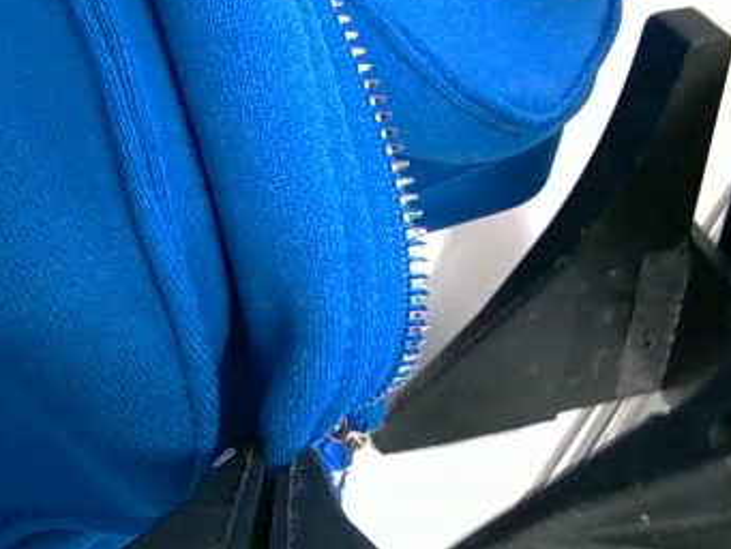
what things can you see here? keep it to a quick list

blue fabric, metal zipper, black gripper parts, white surface

how far the zipper teeth at [395, 170] from the surface at [290, 447]
Give it in cm. Tell me briefly.

Best guess: 4.5 cm.

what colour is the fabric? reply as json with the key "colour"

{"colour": "blue"}

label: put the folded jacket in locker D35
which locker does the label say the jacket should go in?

the jacket should go in locker D35.

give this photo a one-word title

zipper

Find which of the zipper teeth at [395, 170] and the surface at [476, 157] lies farther from the camera. Tell me briefly.

Probably the surface at [476, 157].

